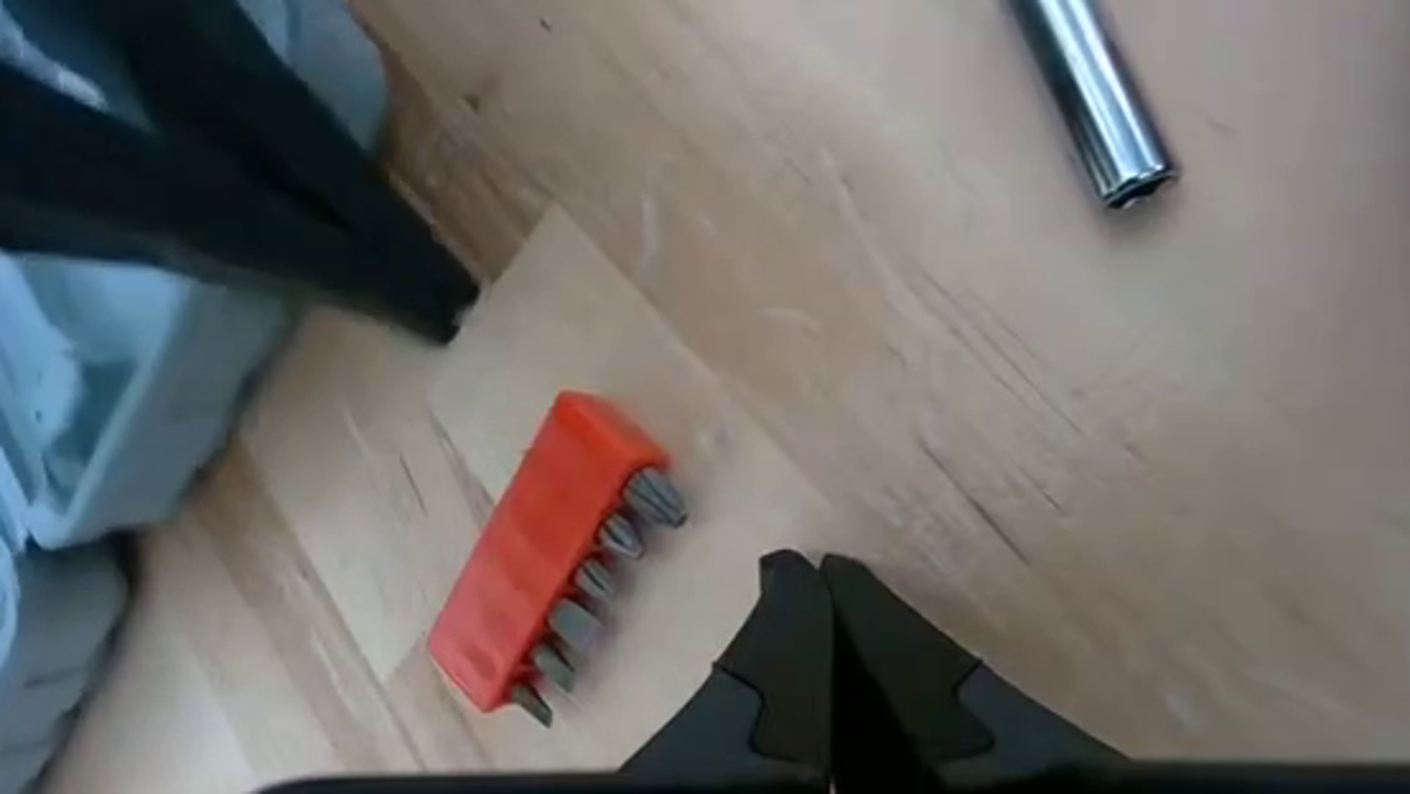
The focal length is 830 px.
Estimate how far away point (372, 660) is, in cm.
15.3
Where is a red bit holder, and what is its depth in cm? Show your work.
Pixel: (589, 487)
Edges: (478, 706), (638, 428)
Size in the image = sqrt((638 - 478)**2 + (706 - 428)**2) = 321 px
True size ~ 5.0 cm
Distance = focal length * true size / size in the image = 830 * 5.0 / 321 = 12.9 cm
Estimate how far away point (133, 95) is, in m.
0.100
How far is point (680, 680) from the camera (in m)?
0.120
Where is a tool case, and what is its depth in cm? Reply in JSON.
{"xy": [103, 355], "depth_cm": 17.1}
